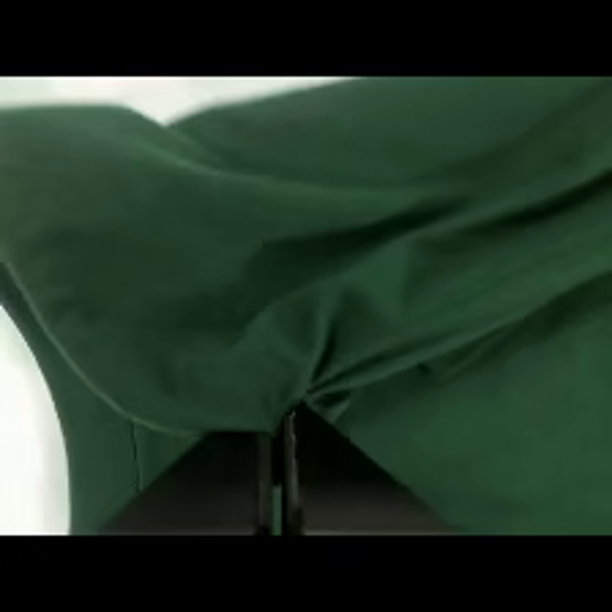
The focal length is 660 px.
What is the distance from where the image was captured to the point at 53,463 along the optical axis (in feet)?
0.702

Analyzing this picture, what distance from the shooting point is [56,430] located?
0.212m

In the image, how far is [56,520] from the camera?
21.7cm

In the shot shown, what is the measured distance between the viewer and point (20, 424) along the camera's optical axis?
0.210 meters

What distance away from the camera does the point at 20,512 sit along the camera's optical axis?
0.215m

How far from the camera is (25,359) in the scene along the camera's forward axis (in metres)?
0.207

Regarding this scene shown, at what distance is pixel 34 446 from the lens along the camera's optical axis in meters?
0.212

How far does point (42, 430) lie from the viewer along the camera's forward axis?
0.212 meters

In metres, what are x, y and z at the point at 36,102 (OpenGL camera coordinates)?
(-0.075, 0.064, -0.197)

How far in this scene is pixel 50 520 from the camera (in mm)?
217
